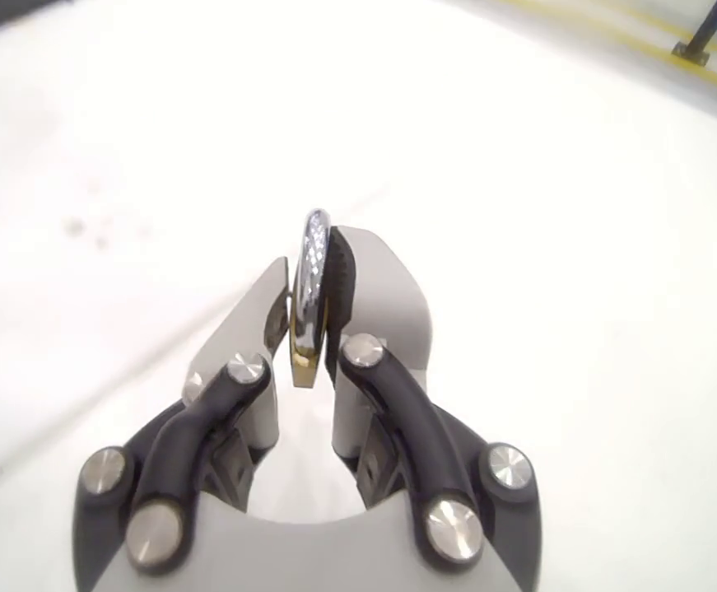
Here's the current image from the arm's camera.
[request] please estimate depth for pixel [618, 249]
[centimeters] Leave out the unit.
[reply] 25.3
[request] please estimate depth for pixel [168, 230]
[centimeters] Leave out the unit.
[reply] 23.8
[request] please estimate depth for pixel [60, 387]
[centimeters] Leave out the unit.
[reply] 18.6
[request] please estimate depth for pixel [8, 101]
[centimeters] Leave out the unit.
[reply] 29.7
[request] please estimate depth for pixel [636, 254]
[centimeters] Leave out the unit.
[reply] 25.3
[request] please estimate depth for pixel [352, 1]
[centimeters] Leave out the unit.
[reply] 40.0
